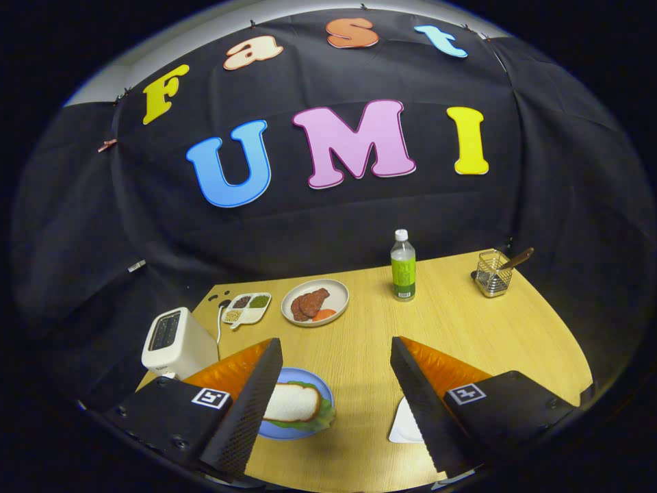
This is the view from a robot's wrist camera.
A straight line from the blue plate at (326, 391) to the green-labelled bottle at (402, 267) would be 36.4 cm long.
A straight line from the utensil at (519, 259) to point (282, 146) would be 79.7 cm long.
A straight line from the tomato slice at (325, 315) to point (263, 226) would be 43.6 cm long.
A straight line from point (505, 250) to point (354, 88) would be 95.5 cm long.
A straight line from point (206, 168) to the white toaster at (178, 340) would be 66.2 cm long.
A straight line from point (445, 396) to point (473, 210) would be 83.7 cm long.
